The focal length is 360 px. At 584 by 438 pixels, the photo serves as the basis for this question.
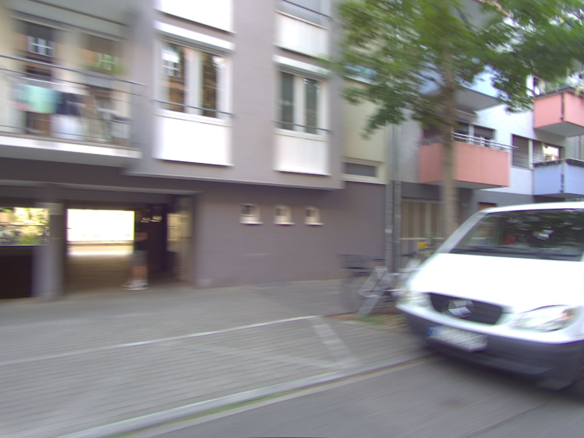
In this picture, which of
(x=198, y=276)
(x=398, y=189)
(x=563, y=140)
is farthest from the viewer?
(x=563, y=140)

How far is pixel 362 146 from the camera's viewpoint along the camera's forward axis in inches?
408

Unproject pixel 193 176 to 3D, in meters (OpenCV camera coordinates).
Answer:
(-2.14, -0.88, 7.80)

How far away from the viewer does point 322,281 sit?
858 cm

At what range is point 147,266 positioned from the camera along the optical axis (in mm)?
11383

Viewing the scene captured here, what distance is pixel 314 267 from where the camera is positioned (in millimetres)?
9430

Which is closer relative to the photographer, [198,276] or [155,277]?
[198,276]

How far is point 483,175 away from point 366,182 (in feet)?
13.2

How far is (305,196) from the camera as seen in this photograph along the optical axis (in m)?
9.28

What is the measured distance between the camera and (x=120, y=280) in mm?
8575

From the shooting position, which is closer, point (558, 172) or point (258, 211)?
point (258, 211)

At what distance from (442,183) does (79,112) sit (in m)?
6.63

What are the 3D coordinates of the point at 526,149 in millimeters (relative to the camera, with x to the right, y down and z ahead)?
(9829, -2817, 15183)

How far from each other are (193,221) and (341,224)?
4.01 meters

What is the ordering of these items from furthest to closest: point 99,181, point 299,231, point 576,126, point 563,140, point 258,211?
point 563,140 → point 576,126 → point 299,231 → point 258,211 → point 99,181

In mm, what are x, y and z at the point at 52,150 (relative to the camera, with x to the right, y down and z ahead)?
(-3894, -1058, 5800)

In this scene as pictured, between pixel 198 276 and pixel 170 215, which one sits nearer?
pixel 198 276

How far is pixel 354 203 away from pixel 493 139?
24.3 feet

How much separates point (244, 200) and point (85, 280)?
421 centimetres

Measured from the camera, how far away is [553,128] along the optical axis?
15.8 meters

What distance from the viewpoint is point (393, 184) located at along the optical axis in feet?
36.1

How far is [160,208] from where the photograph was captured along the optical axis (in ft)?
39.5

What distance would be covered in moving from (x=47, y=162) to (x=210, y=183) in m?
3.06
